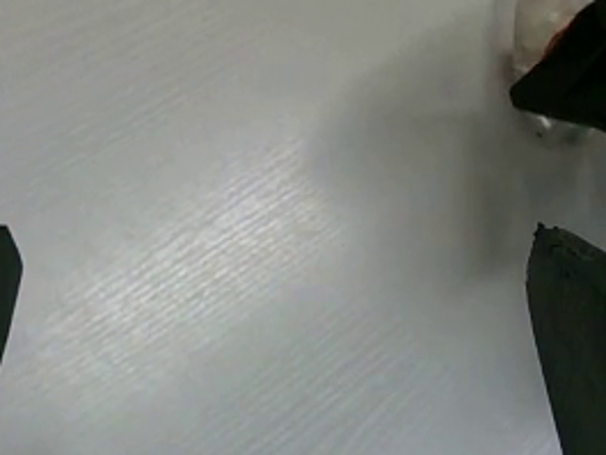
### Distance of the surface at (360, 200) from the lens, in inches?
17.5 in.

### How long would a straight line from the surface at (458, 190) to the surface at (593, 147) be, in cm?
10.1 cm.

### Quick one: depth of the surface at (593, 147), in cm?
51.4 cm.

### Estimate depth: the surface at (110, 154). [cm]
39.7 cm.

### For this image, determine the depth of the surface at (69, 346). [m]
0.374 m.

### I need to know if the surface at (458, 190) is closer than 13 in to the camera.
No.

